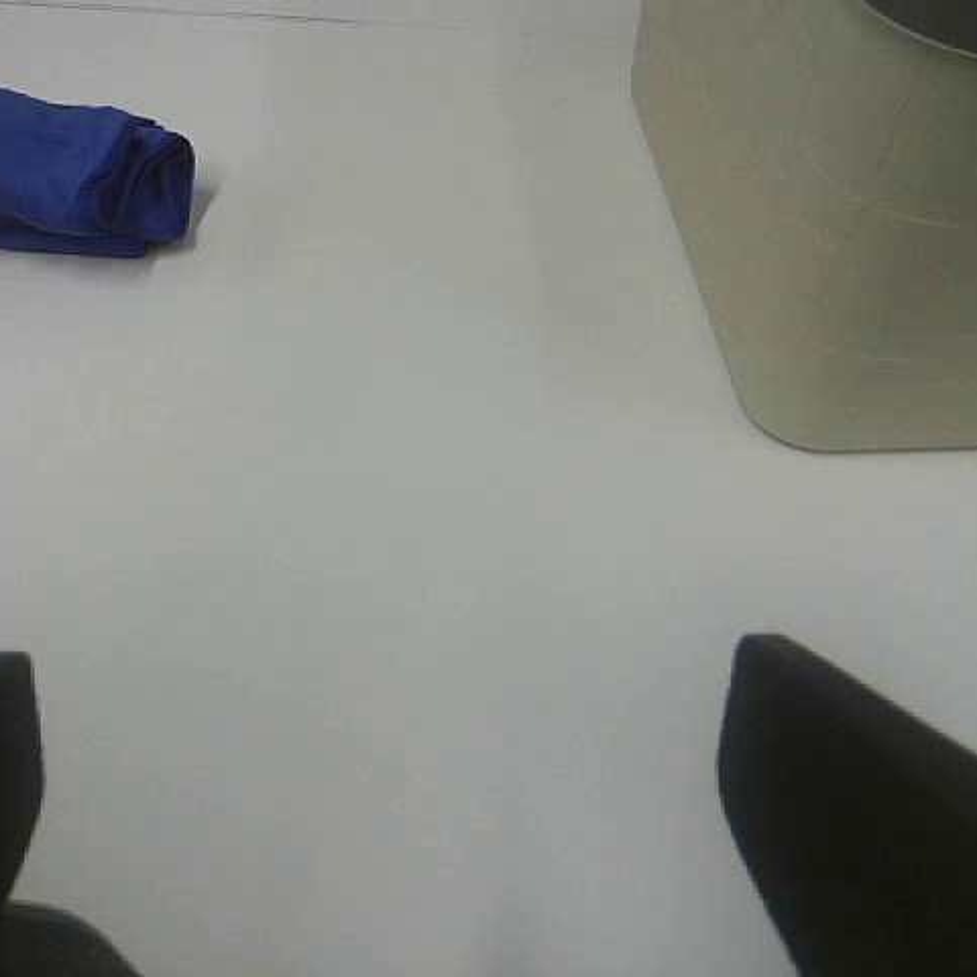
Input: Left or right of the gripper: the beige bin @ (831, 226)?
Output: Going by the photo, right.
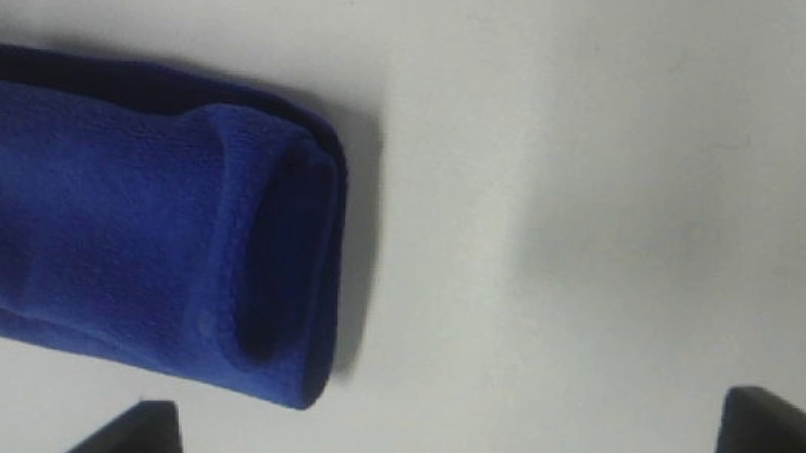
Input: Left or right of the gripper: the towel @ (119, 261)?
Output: Going by the photo, left.
